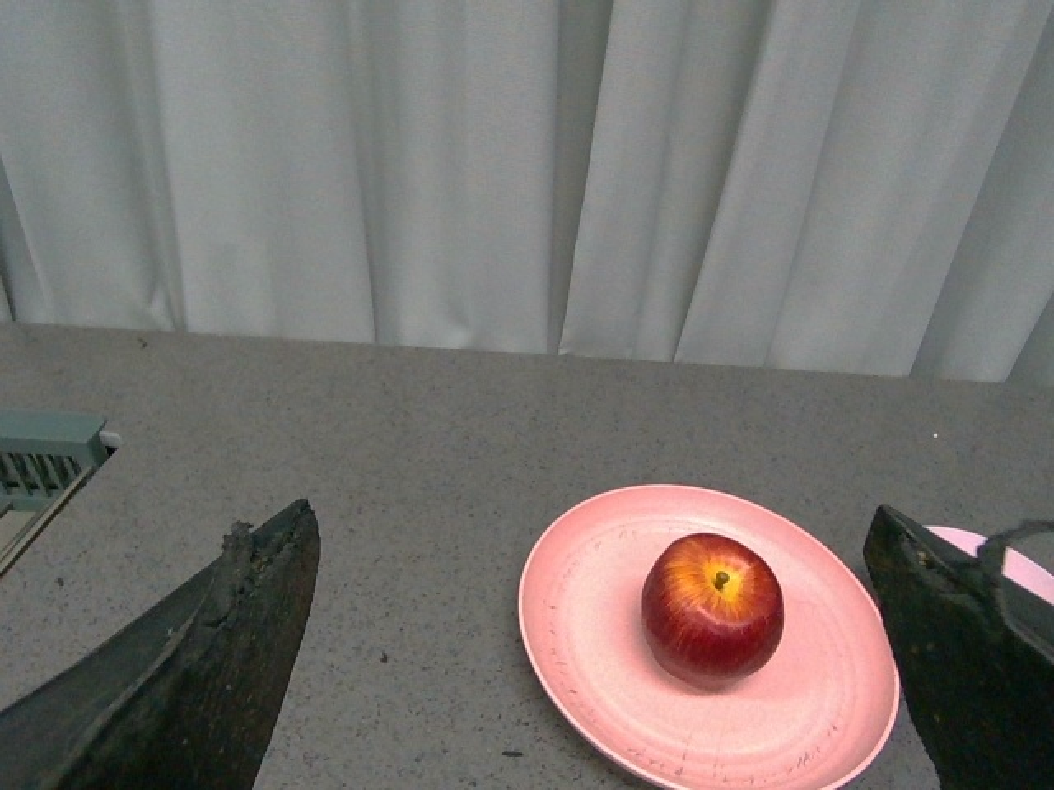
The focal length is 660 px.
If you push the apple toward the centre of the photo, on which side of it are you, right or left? Right
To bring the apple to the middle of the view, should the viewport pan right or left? Right
